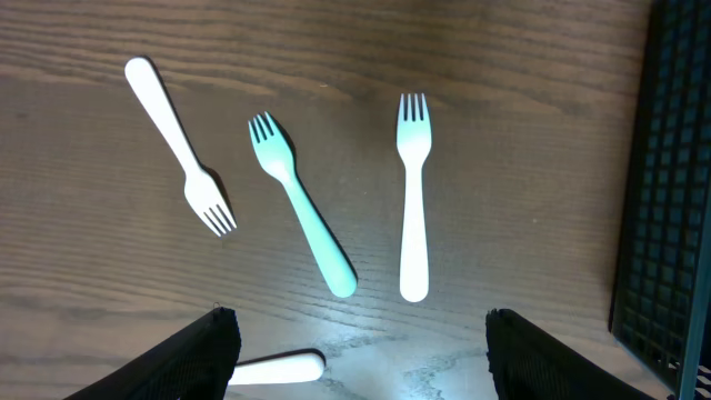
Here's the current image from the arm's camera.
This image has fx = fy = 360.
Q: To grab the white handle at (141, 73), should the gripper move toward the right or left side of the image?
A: Left.
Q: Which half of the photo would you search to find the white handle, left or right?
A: Left.
